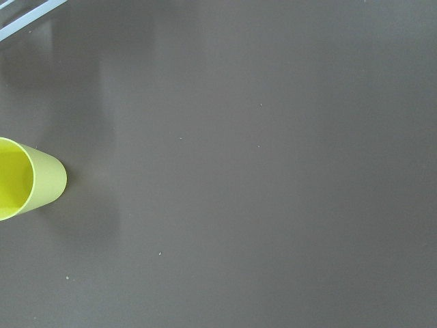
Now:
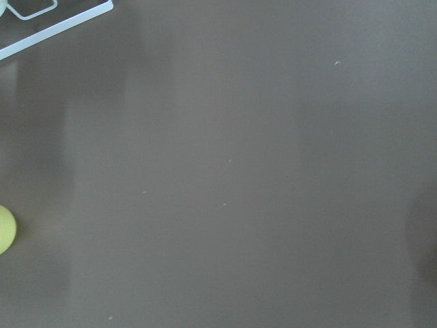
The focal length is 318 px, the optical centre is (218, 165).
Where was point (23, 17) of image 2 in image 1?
out of view
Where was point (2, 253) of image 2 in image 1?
[57, 198]
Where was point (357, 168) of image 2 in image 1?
[389, 104]
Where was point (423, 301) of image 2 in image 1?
out of view
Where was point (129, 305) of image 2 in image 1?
[173, 241]
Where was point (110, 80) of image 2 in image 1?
[140, 32]
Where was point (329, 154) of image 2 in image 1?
[360, 92]
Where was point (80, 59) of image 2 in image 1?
[110, 12]
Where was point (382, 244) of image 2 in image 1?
[415, 178]
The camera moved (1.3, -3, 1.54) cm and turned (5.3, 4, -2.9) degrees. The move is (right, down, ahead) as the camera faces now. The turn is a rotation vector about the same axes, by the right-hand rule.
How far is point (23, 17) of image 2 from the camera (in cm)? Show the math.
Same point in image 1: out of view, so can't triangulate
Depth by eye ≈ 36.4 cm
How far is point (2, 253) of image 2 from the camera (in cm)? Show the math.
Same point in image 1: (57, 198)
Lens distortion: small
Corrected for the turn = (57, 198) rotated by (-5.3, -4, 2.9) degrees = (23, 221)
Parallax in y = 221 - 253 = -32 px
Pixels from centre = 221 - 165 = 56 px
Depth = (focal length * move down - pixels from centre * move ahead) / parallax = (318 * (-3) - 56 * 1.54) / (-32) = (-954 - 86.24) / (-32) = -1040.24 / (-32) = 32.5 cm
